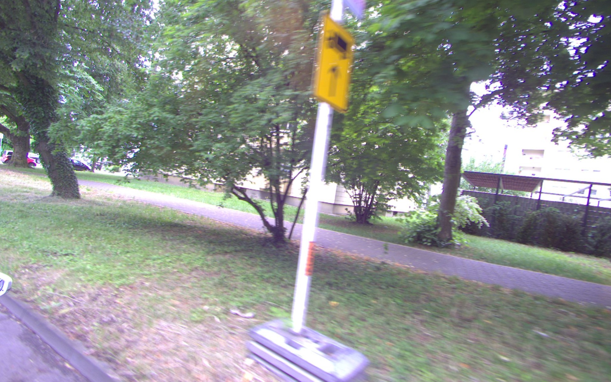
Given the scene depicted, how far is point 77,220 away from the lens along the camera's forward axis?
6.90m

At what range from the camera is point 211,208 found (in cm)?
1277

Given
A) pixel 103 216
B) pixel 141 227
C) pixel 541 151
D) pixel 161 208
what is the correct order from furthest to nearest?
pixel 541 151
pixel 161 208
pixel 103 216
pixel 141 227

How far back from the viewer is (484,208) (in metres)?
14.9

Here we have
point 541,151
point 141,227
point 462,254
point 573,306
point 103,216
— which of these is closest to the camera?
point 573,306

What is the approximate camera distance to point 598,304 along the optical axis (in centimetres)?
550

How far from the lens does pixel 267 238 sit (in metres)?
7.30

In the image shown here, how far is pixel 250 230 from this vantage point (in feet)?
28.0

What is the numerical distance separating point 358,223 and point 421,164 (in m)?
10.2

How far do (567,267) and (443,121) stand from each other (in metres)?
8.59

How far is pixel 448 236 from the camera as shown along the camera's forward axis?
996cm

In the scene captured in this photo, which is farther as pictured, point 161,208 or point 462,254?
point 161,208

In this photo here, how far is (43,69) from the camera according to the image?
7.34 meters

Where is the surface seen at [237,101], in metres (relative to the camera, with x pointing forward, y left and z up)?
(3.46, 0.76, 1.04)

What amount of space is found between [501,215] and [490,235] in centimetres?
99

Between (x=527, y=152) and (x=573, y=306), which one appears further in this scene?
(x=527, y=152)

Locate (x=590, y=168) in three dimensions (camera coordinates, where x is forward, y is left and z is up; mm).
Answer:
(44546, -40287, 4172)

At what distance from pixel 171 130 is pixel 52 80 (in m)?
4.65

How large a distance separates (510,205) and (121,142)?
15.3 meters

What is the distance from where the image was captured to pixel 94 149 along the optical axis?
18.7 feet

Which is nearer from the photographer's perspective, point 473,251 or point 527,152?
point 473,251

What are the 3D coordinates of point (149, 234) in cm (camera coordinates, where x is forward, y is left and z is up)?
(668, 335, -71)

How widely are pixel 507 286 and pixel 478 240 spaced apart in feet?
25.7
